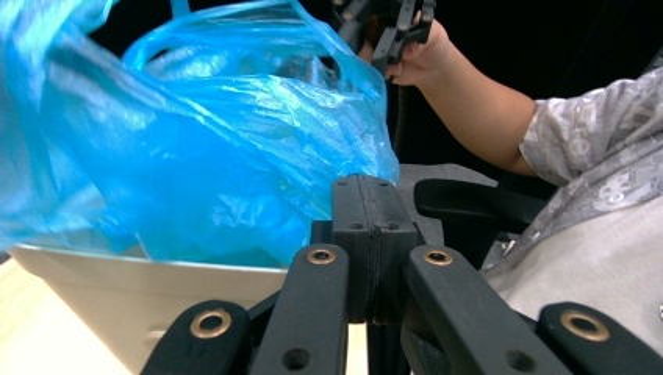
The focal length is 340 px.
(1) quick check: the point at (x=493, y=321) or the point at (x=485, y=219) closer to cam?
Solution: point at (x=493, y=321)
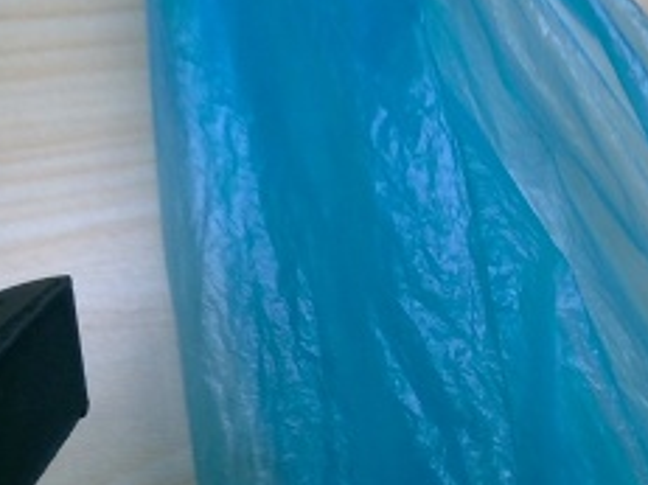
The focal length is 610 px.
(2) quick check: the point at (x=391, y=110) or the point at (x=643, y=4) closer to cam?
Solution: point at (x=391, y=110)
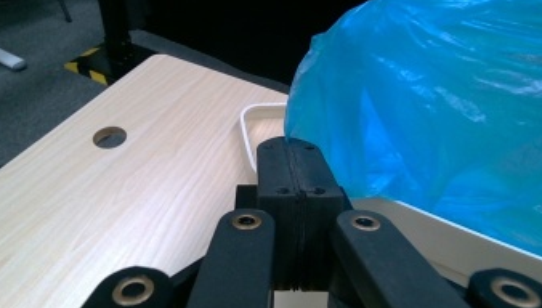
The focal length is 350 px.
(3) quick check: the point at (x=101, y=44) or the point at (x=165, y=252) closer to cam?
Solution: point at (x=165, y=252)
